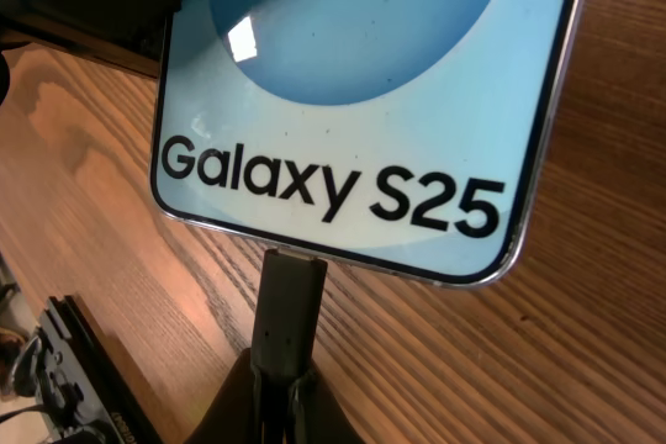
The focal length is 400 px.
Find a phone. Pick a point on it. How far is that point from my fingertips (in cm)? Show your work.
Where the fingertips would meet: at (276, 367), depth ≈ 9.5 cm
Phone: at (353, 117), depth ≈ 6.6 cm
Ahead = object depth - fingertip depth = 6.6 - 9.5 = -2.9 cm
Right of the fingertips ≈ 1.3 cm
Down from the fingertips ≈ -5.2 cm
Total distance = √(ahead² + right² + down²) = √((-2.9)² + 1.3² + (-5.2)²) = 6.1 cm
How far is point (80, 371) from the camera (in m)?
0.288
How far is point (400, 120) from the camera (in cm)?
6.3
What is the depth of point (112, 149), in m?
0.332
